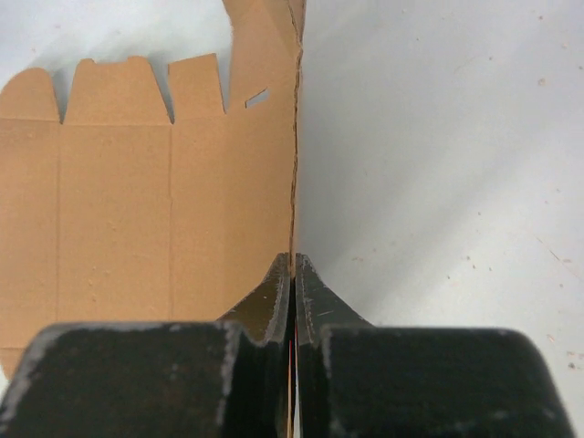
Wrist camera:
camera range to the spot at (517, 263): 269 millimetres
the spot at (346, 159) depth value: 279 millimetres
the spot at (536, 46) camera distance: 279 millimetres
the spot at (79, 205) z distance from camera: 264 millimetres
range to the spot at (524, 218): 271 millimetres
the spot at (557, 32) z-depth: 279 millimetres
